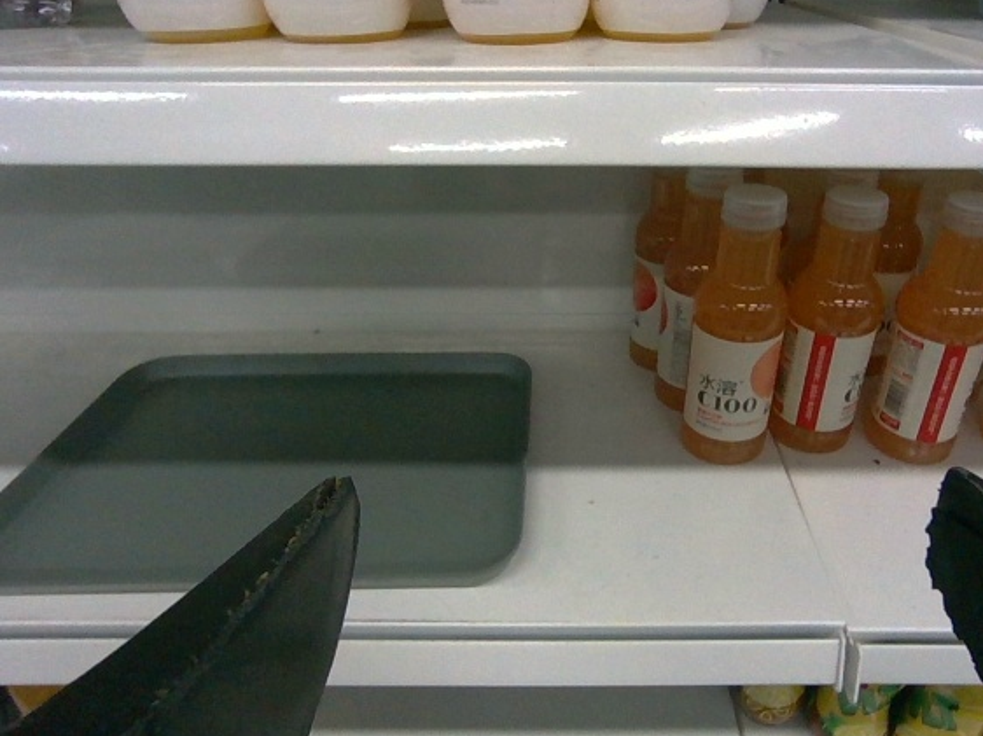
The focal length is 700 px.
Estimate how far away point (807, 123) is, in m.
0.259
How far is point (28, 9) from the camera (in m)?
0.384
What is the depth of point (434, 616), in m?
0.392
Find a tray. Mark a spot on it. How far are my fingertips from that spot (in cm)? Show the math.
Where the fingertips would meet: pixel (637, 495), depth ≈ 10.1 cm
Tray: pixel (111, 492), depth ≈ 47.8 cm
Forward = object depth − fingertip depth = 47.8 − 10.1 = 37.7 cm
Right of the fingertips ≈ -32.7 cm
Down from the fingertips ≈ 8.4 cm
Straight-line distance = √(forward² + right² + down²) = √(37.7² + (-32.7)² + 8.4²) = 50.6 cm
